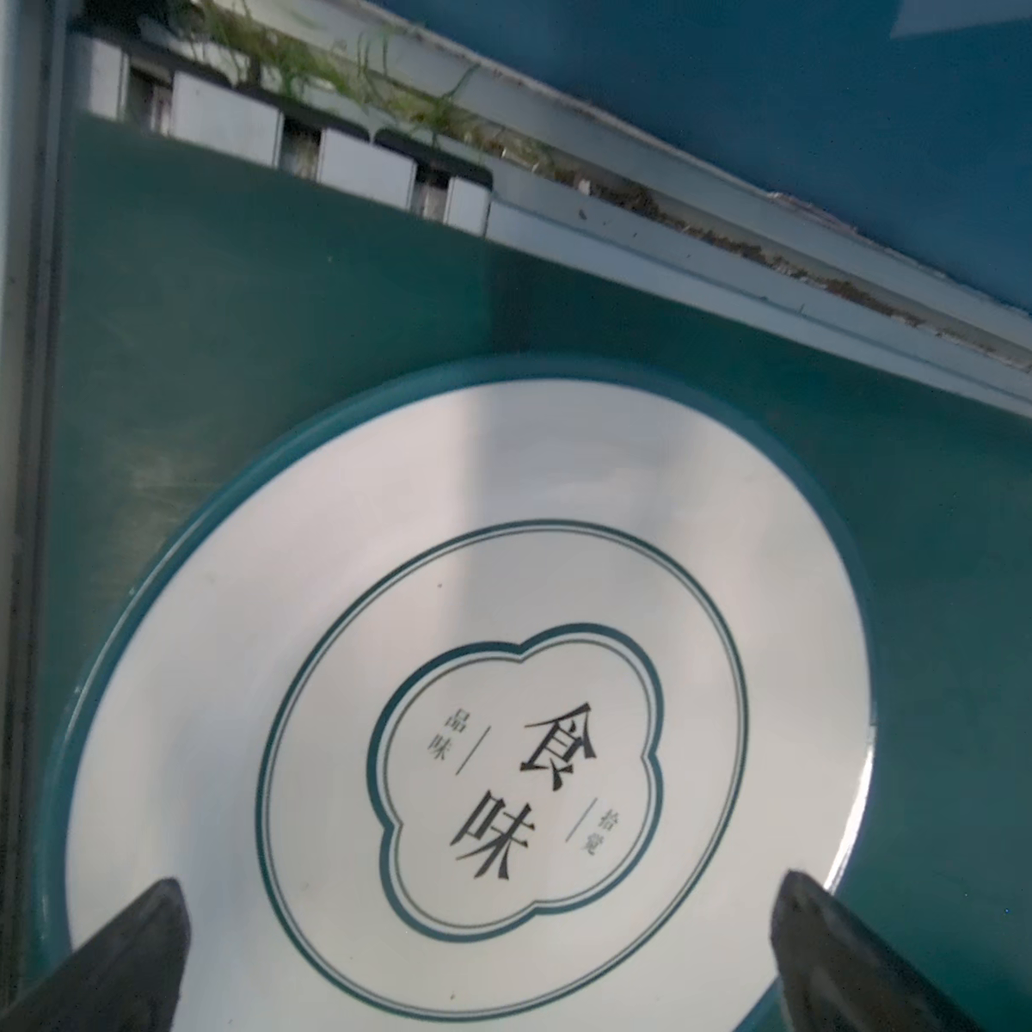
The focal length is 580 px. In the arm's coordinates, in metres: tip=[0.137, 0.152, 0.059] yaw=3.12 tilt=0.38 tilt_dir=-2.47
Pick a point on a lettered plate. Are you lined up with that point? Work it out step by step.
Lettered plate: pixel (471, 715)
Going straight down, the gripper lands at: (411, 743)
Offset right in the picture ≈ 0.016 m
Offset up in the picture ≈ 0.005 m
Picture right, in the arm's axes = (cos(yaw), sin(yaw)) = (cos(3.12), sin(3.12)) = (-1.000, 0.022)
Picture up, in the arm's axes = (-sin(yaw), cos(yaw)) = (-0.022, -1.000)
Move = offset right * picture right + offset up * picture up = 0.016 * (-1.000, 0.022) + 0.005 * (-0.022, -1.000) = (-0.016, -0.005) m
Goal = tip + move = (0.137, 0.152) + (-0.016, -0.005) = (0.121, 0.147) m
Distance to move = sqrt((-0.016)^2 + (-0.005)^2) = 0.017 m
Lined up (within 0.02 m)? 0.017 < 0.02, so yes
